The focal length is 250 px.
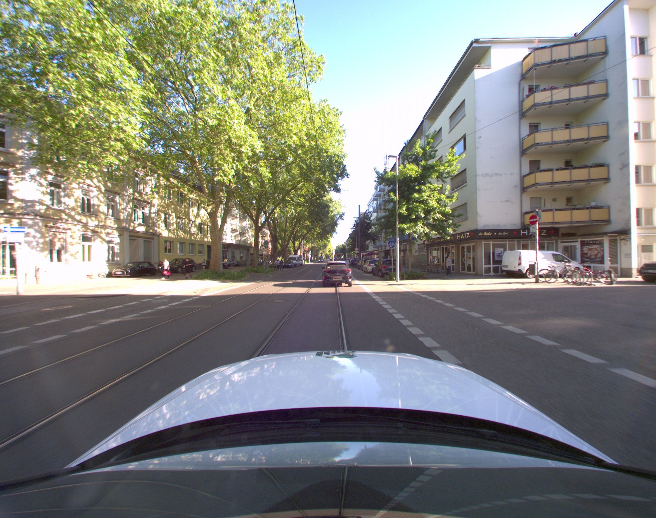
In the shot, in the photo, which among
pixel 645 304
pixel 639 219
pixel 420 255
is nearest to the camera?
pixel 645 304

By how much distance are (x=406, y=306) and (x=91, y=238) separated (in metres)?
27.8

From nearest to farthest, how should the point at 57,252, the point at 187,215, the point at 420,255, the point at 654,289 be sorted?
1. the point at 654,289
2. the point at 57,252
3. the point at 420,255
4. the point at 187,215

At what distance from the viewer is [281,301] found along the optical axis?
9.11 metres

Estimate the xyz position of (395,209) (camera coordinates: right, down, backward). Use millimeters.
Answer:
(4494, -3402, -17437)

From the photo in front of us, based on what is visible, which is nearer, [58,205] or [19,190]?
[19,190]

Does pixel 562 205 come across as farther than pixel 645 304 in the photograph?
Yes

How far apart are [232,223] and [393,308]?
5338 centimetres

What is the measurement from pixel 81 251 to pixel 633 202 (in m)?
40.1

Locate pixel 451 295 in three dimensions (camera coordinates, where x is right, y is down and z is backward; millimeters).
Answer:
(4626, 1468, -9590)

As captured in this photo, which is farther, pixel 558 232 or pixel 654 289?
pixel 558 232

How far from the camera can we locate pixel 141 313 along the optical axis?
7690 millimetres

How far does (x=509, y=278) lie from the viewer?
15535 mm

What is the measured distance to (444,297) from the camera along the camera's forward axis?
9.29 meters

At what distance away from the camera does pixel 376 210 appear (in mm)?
56372

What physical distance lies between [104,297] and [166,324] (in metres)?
8.77

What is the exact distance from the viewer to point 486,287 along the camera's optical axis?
11938 mm

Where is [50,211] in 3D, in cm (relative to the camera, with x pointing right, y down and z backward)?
(-2128, -343, -1851)

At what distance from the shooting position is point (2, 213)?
16.5 m

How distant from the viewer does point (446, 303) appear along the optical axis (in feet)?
25.9

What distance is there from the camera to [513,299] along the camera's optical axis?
334 inches

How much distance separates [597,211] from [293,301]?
20.8 m

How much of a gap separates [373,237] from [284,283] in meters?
27.2
